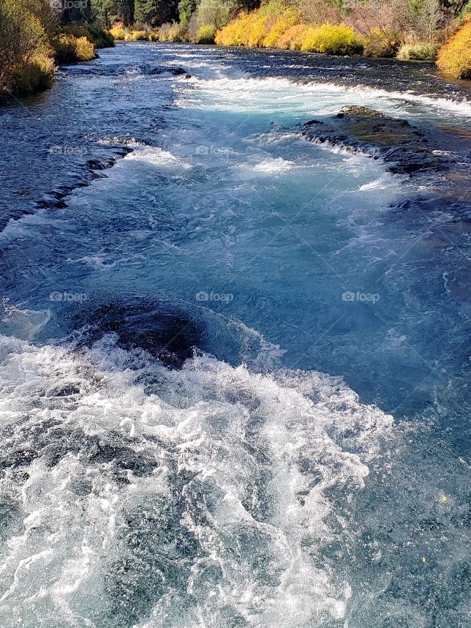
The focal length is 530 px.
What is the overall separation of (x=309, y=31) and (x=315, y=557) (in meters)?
36.9

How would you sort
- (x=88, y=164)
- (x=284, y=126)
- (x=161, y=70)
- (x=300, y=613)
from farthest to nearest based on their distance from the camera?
(x=161, y=70), (x=284, y=126), (x=88, y=164), (x=300, y=613)

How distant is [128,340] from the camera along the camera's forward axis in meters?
5.39

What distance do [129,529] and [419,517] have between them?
74.4 inches

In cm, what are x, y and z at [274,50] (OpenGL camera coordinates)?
(286, 1914, -3702)

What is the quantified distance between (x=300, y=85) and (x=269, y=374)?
18.5 meters

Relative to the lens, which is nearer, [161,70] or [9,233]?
[9,233]

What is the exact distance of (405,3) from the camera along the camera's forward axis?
89.2 ft

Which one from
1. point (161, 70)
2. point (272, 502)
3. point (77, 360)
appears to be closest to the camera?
point (272, 502)

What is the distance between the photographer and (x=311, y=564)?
11.2 ft

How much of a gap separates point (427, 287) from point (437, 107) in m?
11.5

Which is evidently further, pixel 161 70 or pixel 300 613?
pixel 161 70

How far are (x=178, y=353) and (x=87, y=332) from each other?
100 centimetres

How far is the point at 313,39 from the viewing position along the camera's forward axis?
32.2 meters

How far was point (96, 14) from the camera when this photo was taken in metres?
47.3

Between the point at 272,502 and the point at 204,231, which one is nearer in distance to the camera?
the point at 272,502

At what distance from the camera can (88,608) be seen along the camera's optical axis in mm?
3096

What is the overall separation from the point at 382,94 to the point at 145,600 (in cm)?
1813

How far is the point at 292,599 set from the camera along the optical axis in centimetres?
322

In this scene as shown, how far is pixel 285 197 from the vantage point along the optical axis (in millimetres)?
9573

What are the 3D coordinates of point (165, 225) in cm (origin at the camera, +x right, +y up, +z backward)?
(-112, 143, -836)

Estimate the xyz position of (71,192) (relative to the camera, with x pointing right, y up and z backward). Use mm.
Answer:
(-2999, 2211, -9364)

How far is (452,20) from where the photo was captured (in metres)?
24.7
